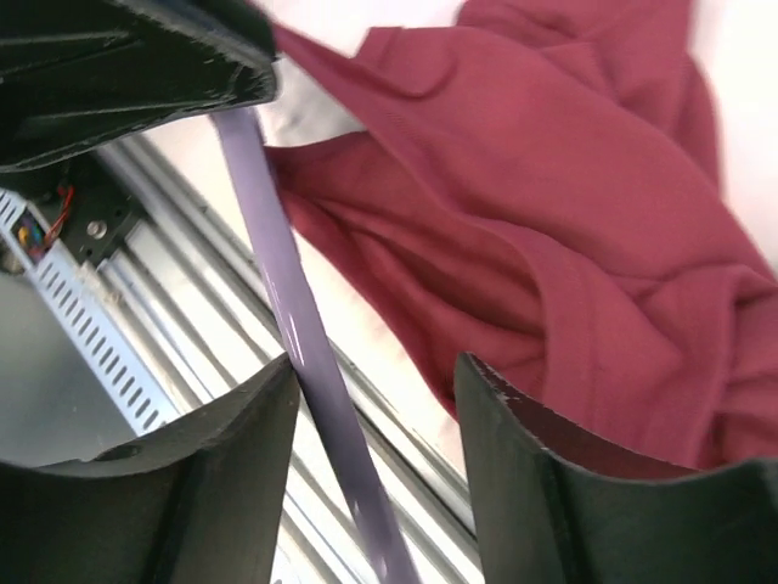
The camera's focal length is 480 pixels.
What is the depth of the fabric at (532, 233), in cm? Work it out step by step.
True size ≈ 21.9 cm
Opposite edges: (302, 233), (744, 233)
Apparent size = 744 - 302 = 442 px
Depth = focal length × true size / apparent size = 480 × 21.9 / 442 = 23.8 cm
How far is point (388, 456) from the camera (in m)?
0.280
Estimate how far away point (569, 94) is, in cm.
23.2
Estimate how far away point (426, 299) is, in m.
0.262
